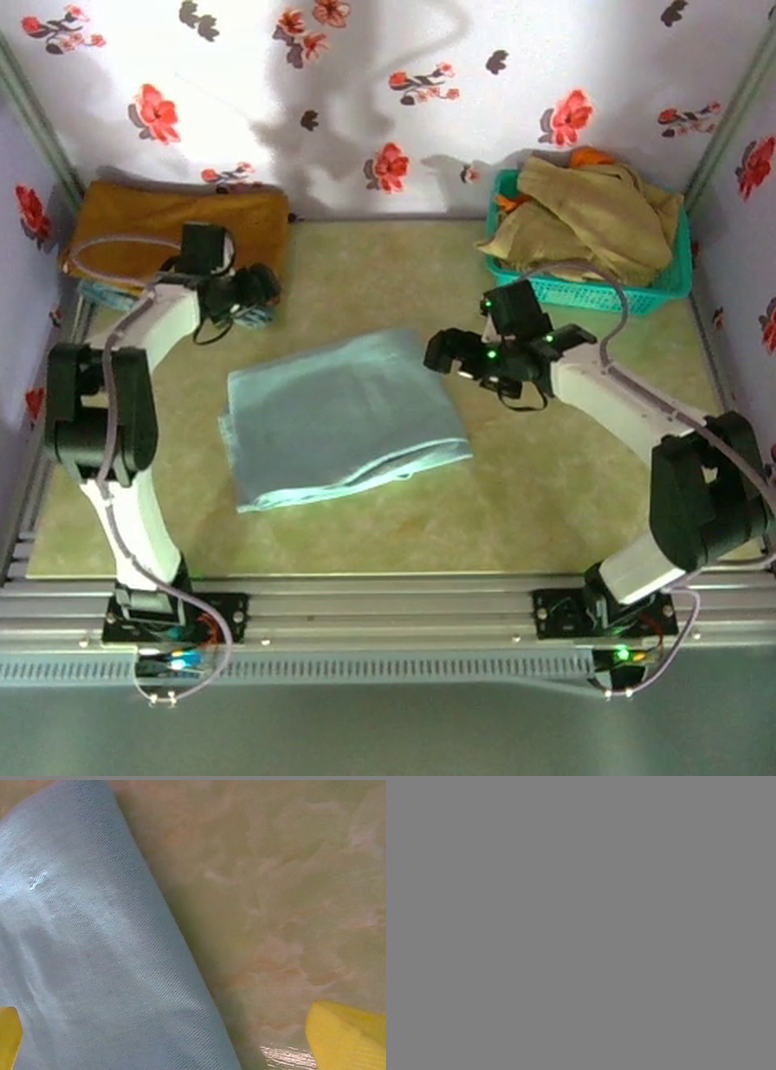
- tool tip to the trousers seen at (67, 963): 12.5 cm.
